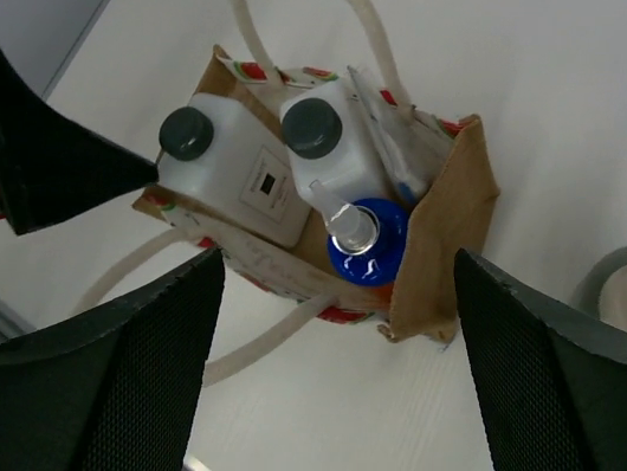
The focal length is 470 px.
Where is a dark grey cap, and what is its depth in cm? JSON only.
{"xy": [310, 124], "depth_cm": 27.5}
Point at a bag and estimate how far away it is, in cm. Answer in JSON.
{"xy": [450, 221], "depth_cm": 30.7}
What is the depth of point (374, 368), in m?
0.388
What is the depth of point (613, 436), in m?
0.062
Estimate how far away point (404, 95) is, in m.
0.269
